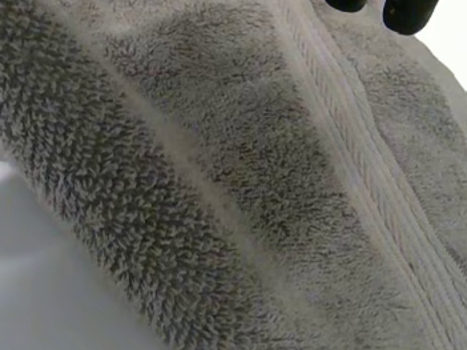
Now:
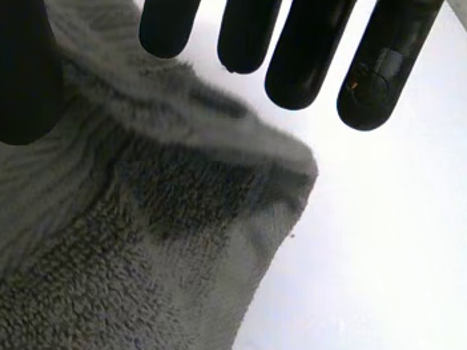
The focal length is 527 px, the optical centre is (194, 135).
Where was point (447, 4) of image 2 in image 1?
out of view
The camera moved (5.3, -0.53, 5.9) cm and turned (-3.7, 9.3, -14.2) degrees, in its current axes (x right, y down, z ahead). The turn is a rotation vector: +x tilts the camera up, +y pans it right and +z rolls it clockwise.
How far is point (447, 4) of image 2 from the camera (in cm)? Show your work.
In image 1: out of view, so can't triangulate
Depth ~ 56.5 cm
